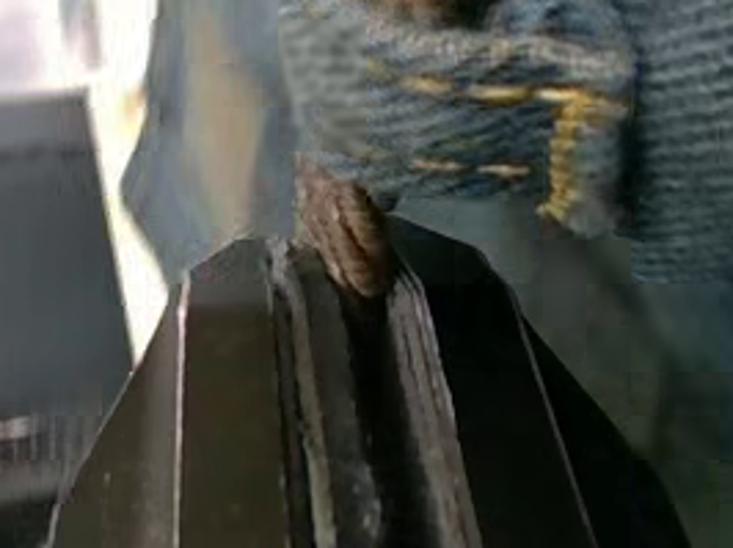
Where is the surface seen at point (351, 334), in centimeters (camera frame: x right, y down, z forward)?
(-0.1, 0.4, 7.5)

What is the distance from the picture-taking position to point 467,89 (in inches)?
2.59

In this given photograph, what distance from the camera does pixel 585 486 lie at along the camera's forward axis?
0.209ft

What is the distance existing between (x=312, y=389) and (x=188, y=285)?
13 millimetres

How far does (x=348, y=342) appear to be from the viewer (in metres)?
0.074

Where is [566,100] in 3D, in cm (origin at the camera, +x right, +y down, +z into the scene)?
(1.2, -1.1, 6.8)

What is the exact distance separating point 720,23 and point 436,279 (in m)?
0.025

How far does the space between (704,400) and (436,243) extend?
2.7 cm

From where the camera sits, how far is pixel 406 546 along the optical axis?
6.5cm

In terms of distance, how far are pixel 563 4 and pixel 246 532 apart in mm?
37

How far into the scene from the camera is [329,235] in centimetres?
7.7

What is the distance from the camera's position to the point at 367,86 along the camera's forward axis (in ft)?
0.220

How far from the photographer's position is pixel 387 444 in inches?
2.68

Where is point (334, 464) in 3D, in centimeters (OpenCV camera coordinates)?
(-0.2, 1.1, 6.5)

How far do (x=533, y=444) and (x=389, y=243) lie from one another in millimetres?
20

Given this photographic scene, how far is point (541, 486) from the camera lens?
0.204ft

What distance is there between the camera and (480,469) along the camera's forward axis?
0.204 ft
